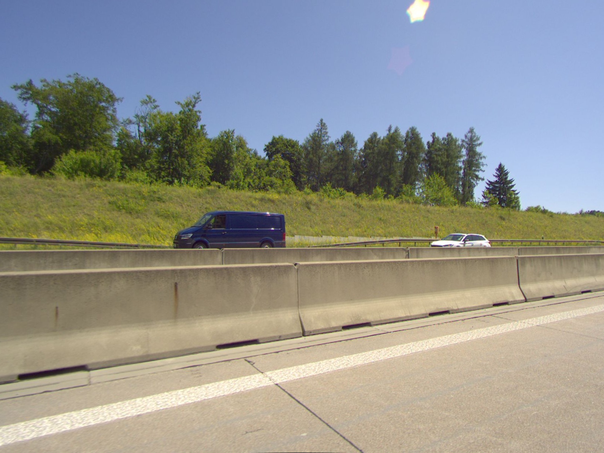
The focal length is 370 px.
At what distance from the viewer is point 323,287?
5.78m

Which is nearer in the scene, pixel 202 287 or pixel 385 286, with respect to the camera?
pixel 202 287

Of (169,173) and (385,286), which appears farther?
(169,173)

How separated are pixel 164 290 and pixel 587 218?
9064 centimetres

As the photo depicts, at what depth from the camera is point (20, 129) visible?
62.3 m

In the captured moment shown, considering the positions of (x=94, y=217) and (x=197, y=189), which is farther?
(x=197, y=189)

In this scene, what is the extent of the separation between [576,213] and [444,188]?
37.9 meters

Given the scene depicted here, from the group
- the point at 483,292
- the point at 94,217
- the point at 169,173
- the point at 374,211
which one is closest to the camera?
the point at 483,292

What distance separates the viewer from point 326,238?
28665 mm

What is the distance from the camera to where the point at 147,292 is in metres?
4.42

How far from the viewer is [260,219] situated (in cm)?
2023

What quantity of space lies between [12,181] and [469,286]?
31.5 m

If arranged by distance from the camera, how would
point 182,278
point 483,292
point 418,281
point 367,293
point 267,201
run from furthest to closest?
point 267,201, point 483,292, point 418,281, point 367,293, point 182,278

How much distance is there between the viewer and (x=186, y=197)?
108 feet

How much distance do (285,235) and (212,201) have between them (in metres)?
15.0

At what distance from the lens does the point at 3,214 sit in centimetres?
2406

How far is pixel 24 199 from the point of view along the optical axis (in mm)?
25995

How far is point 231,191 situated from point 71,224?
14655 mm

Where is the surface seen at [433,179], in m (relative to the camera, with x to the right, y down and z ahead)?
(20.10, -6.80, 56.56)

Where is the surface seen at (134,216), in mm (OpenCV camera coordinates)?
(-12645, -724, 28048)

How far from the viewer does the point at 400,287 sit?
6.69 meters

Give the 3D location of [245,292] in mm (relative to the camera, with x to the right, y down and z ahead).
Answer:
(-771, 865, 5074)

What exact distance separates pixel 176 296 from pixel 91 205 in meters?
27.1
